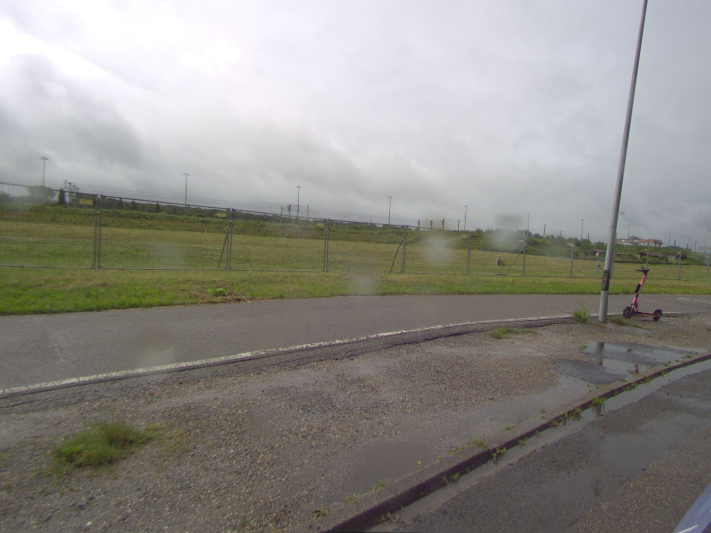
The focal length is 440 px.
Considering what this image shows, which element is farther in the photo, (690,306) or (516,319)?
(690,306)

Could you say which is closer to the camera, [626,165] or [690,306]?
[626,165]

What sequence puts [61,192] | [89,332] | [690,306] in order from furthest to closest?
[690,306] → [61,192] → [89,332]

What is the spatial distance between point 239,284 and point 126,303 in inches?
115

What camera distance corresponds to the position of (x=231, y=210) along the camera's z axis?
1360 centimetres

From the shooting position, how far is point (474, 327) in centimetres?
754

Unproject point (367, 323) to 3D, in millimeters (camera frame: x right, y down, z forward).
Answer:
(203, 865, 6977)

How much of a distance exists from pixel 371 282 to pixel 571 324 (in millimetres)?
5077

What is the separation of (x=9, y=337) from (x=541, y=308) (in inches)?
375

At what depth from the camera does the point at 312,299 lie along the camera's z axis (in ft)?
28.3

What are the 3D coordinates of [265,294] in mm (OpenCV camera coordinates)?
(-1729, 531, 8673)

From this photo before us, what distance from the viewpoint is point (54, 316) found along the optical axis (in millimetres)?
5972

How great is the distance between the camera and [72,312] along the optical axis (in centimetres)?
626

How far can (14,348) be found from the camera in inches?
183

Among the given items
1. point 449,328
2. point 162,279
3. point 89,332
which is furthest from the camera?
point 162,279

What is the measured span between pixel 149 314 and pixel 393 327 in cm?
363

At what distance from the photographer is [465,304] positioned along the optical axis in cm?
969

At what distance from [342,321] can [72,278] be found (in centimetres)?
554

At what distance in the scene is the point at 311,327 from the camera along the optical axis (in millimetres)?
6514

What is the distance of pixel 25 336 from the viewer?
5.09 meters

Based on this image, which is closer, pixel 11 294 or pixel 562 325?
pixel 11 294

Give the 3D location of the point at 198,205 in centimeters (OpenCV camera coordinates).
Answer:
(-458, -173, 1315)

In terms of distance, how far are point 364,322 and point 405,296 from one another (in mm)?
3195
